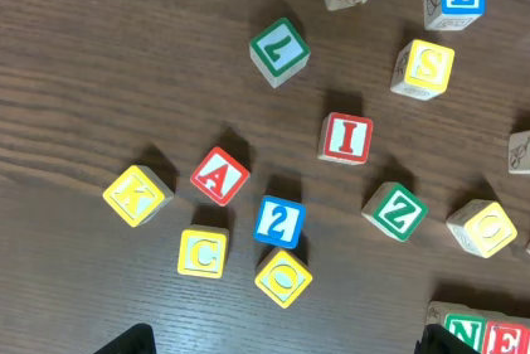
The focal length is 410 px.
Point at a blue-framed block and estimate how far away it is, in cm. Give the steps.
Pixel: (271, 239)
Edge pixels: (274, 245), (285, 200)
Apparent span = sqrt((285 - 274)^2 + (245 - 200)^2) = 46 px
Physical span ≈ 3.1 cm
Depth = focal length * physical span / apparent span = 410 * 3.1 / 46 = 27.6 cm
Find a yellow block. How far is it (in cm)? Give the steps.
Pixel: (285, 276)
Edge pixels: (265, 261), (300, 293)
Apparent span = sqrt((300 - 265)^2 + (293 - 261)^2) = 47 px
Physical span ≈ 3.2 cm
Depth = focal length * physical span / apparent span = 410 * 3.2 / 47 = 27.9 cm
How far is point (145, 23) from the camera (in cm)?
29.1
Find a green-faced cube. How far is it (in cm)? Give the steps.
Pixel: (278, 49)
Edge pixels: (259, 67), (300, 36)
Apparent span = sqrt((300 - 259)^2 + (67 - 36)^2) = 51 px
Physical span ≈ 3.4 cm
Depth = focal length * physical span / apparent span = 410 * 3.4 / 51 = 27.3 cm
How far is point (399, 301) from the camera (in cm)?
31.3
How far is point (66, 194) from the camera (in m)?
0.29
